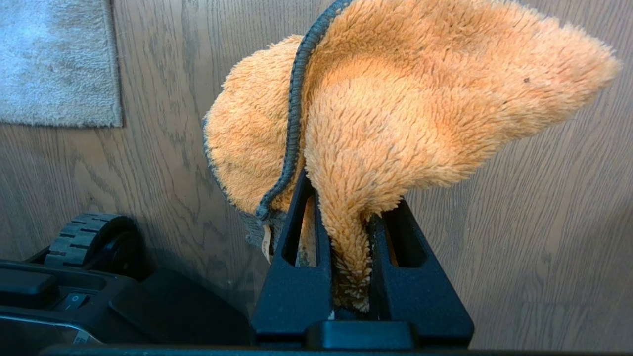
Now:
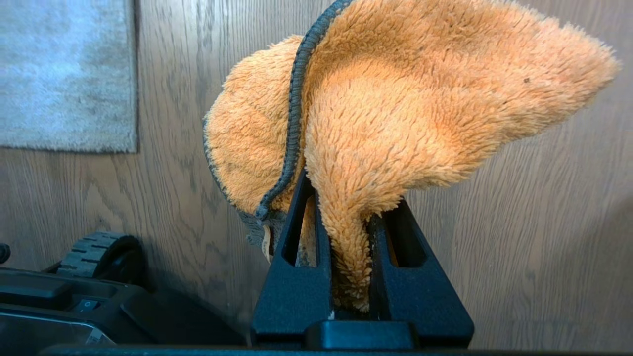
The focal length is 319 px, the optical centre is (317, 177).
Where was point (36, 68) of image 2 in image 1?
[1, 30]
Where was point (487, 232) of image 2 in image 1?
[504, 212]
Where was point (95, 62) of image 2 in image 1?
[64, 23]
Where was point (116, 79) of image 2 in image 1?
[91, 43]
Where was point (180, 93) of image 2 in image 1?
[165, 59]
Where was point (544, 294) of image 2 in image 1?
[558, 276]
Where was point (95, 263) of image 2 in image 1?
[84, 249]
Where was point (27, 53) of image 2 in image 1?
out of view
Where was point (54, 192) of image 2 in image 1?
[39, 169]
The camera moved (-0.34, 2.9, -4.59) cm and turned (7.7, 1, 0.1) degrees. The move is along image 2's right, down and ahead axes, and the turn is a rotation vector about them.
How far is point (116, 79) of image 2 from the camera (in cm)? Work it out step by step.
Match in image 1: (91, 43)
Lens distortion: small
Without the rotation = (91, 43) rotated by (-7.7, -1, -0.1) degrees = (93, 90)
Shift in x = 93 - 116 = -23 px
Pixels from centre = 93 - 317 = -224 px
Depth = (focal length * move right - pixels from centre * move ahead) / shift = (319 * (-0.34) - (-224) * (-4.59)) / (-23) = (-108.46 - 1028.16) / (-23) = -1136.62 / (-23) = 49.4 cm
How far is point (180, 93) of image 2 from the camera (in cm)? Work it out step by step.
Match in image 1: (165, 59)
Lens distortion: small
Without the rotation = (165, 59) rotated by (-7.7, -1, -0.1) degrees = (164, 105)
Shift in x = 164 - 180 = -16 px
Pixels from centre = 164 - 317 = -153 px
Depth = (focal length * move right - pixels from centre * move ahead) / shift = (319 * (-0.34) - (-153) * (-4.59)) / (-16) = (-108.46 - 702.27) / (-16) = -810.73 / (-16) = 50.7 cm
